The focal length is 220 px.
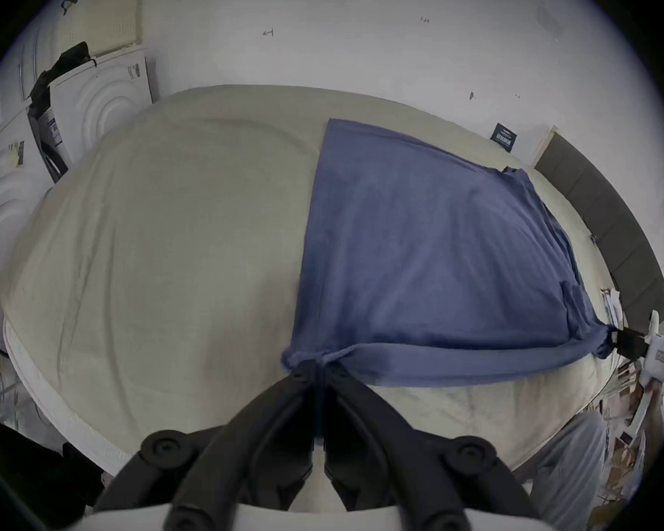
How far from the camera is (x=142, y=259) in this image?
0.532ft

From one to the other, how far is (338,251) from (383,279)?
0.160 ft

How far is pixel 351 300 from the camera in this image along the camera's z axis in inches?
6.98

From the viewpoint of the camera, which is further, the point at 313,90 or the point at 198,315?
the point at 313,90

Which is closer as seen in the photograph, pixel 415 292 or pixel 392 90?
pixel 415 292

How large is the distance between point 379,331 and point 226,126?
443 millimetres

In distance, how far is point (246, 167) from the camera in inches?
9.97

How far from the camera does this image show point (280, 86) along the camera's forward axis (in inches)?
26.68

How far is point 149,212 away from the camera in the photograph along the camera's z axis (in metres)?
0.19

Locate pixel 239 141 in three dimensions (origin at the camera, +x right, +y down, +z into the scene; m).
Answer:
(-0.149, -0.207, 0.296)

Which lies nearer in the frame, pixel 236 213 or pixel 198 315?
pixel 198 315

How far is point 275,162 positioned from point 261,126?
6.13 inches

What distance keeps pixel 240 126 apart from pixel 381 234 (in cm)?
34.2

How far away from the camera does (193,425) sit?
10.4cm

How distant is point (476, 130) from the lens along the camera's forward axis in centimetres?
82.9

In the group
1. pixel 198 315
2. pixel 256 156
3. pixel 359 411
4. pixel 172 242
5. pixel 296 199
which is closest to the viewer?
pixel 359 411

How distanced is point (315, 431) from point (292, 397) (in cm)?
3.0

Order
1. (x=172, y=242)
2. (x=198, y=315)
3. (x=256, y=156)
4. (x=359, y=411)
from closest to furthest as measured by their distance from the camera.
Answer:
1. (x=359, y=411)
2. (x=198, y=315)
3. (x=172, y=242)
4. (x=256, y=156)

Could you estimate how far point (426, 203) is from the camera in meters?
0.26

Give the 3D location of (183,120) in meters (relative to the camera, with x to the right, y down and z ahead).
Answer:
(-0.354, -0.360, 0.362)

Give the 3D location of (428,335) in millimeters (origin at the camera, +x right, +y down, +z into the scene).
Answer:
(84, 60, 169)

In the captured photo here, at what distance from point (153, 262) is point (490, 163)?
2.594 ft

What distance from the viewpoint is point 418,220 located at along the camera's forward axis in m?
0.24
